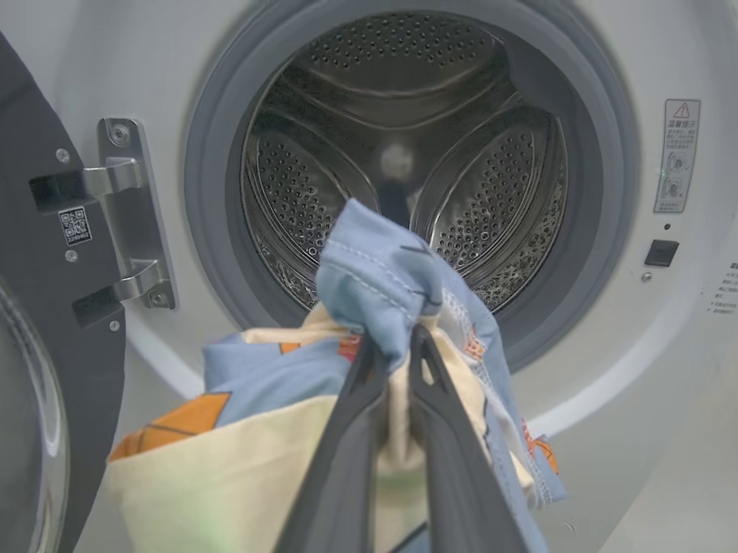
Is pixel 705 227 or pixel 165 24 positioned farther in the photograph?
pixel 705 227

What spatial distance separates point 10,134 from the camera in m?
0.169

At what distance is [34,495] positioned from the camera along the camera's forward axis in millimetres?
155

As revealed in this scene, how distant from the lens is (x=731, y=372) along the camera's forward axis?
896 millimetres

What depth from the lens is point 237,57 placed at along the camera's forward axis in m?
0.214

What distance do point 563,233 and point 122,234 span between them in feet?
1.110

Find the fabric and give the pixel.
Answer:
(377, 285)

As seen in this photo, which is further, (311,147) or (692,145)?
(311,147)

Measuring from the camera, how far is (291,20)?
0.202 meters

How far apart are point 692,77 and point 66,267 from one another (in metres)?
0.384

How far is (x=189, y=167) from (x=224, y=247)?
2.34 inches

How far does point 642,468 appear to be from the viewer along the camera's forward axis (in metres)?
0.388

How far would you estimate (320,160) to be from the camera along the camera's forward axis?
1.709ft

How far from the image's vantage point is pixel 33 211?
0.596 feet

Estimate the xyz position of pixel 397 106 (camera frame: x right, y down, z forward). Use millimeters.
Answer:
(37, -219, 478)

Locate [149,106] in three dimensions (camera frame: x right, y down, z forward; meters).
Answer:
(-0.132, -0.102, 0.228)

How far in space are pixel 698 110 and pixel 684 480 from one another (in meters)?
0.705

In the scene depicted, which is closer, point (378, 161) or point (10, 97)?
point (10, 97)
